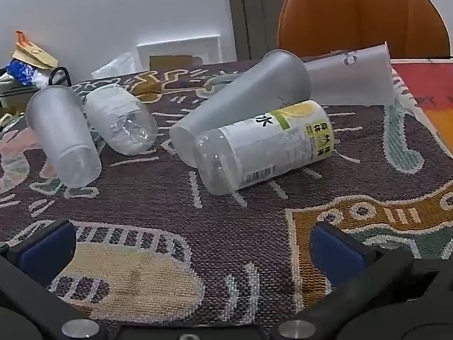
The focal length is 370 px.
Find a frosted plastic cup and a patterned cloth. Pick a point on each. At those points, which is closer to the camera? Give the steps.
Frosted plastic cup: at (54, 113), depth ~ 43.7 cm
Patterned cloth: at (167, 251), depth ~ 29.0 cm
Depths: 29.0 < 43.7
Closer: patterned cloth
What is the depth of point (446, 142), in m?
0.36
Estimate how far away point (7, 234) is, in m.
0.34
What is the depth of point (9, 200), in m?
0.39
